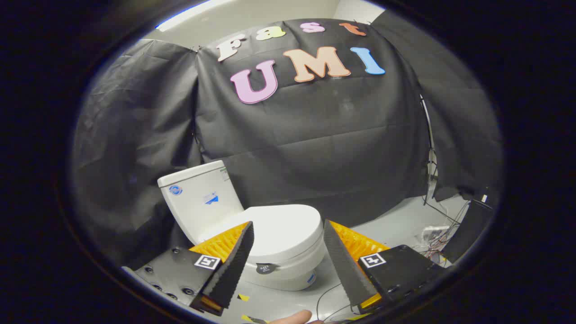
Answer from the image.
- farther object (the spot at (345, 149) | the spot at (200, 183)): the spot at (345, 149)
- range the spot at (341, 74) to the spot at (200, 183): 954 millimeters
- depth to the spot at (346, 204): 807 millimeters
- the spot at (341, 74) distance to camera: 641 millimeters
